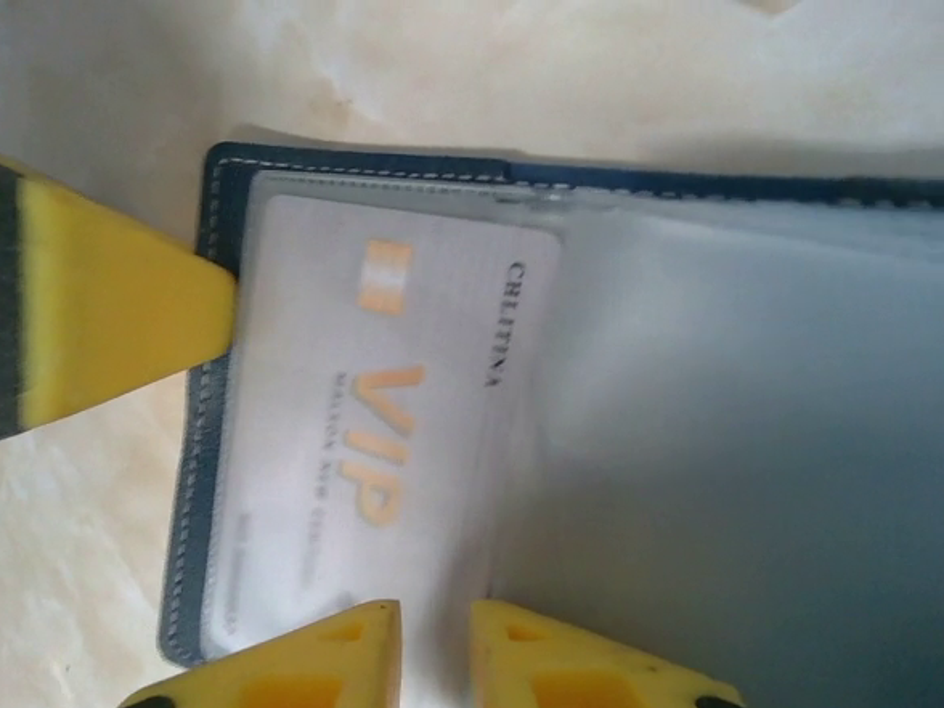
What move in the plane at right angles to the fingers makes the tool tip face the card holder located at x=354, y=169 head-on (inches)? left 0.5, up 2.4
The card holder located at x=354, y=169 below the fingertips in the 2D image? no
